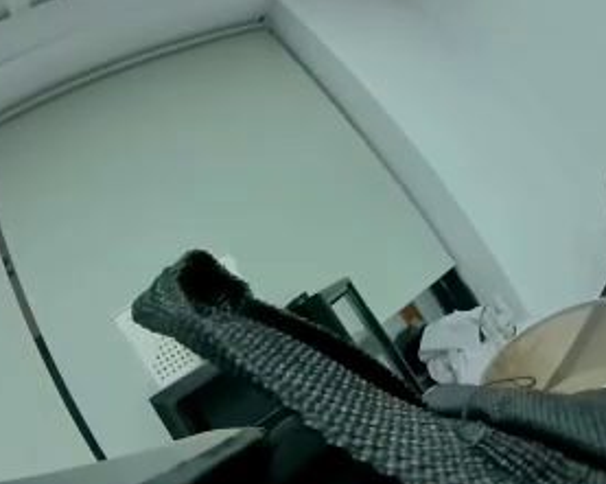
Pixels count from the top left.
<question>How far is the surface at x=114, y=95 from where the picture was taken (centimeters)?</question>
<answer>About 145.2 cm.</answer>
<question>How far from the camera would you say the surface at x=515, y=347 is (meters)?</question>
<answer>About 1.199 m.</answer>
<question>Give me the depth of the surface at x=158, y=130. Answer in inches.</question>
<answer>About 56.6 in.</answer>
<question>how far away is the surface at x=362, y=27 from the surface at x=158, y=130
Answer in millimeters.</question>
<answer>About 1338 mm.</answer>
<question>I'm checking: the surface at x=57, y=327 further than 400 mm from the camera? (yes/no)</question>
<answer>Yes.</answer>
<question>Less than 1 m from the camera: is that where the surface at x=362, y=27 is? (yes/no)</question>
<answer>No.</answer>
